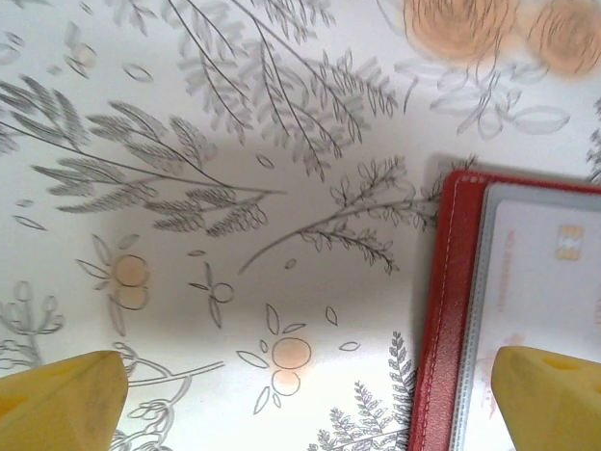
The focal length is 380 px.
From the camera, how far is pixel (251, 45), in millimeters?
119 mm
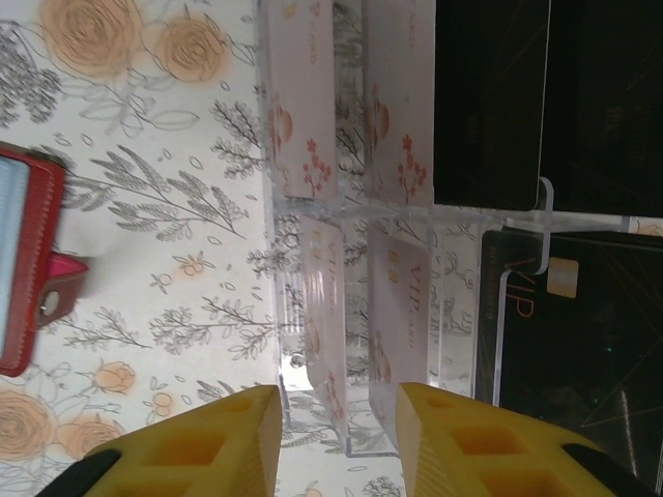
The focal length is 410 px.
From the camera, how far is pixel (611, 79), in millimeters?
99 mm
